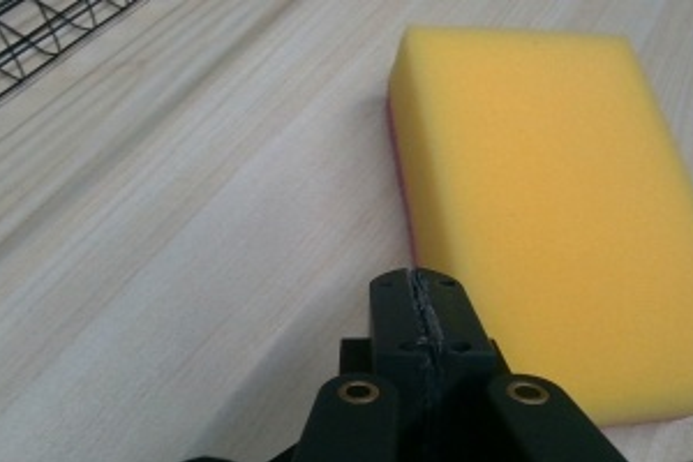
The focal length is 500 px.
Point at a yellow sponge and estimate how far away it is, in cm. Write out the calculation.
Location: (560, 218)
Endpoints: (467, 30), (644, 419)
Apparent span = sqrt((644 - 467)^2 + (419 - 30)^2) = 427 px
Actual span: about 10.9 cm
Distance from the camera = focal length * actual span / apparent span = 500 * 10.9 / 427 = 12.8 cm
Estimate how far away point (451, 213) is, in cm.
11.7
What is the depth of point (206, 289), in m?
0.130
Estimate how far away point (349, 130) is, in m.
0.157
